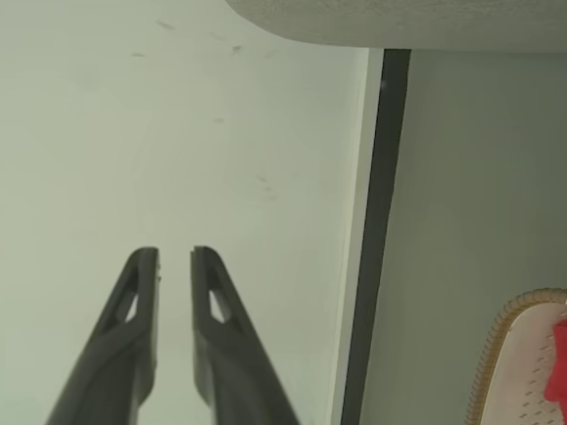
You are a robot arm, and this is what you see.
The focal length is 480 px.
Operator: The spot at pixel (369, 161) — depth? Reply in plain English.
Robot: The spot at pixel (369, 161) appears at a camera distance of 71.9 cm.
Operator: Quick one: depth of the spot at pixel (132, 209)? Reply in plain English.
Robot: The estimated depth of the spot at pixel (132, 209) from the camera is 63.7 cm.
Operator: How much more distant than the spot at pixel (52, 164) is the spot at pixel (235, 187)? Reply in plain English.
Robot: The range offset of the spot at pixel (235, 187) beyond the spot at pixel (52, 164) is 9.8 cm.
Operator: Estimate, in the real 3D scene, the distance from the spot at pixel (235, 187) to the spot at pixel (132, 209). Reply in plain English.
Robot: In the real scene, the spot at pixel (235, 187) and the spot at pixel (132, 209) are separated by 14.9 cm, point to point.
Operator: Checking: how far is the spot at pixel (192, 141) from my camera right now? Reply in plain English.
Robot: In this image, the depth of the spot at pixel (192, 141) is roughly 63.2 cm.
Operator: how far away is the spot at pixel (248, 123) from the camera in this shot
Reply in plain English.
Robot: The image puts the spot at pixel (248, 123) at a depth of 65.0 cm.
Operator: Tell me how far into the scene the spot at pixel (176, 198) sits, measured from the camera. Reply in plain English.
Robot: Along the camera's viewing axis, the spot at pixel (176, 198) is 65.3 cm out.
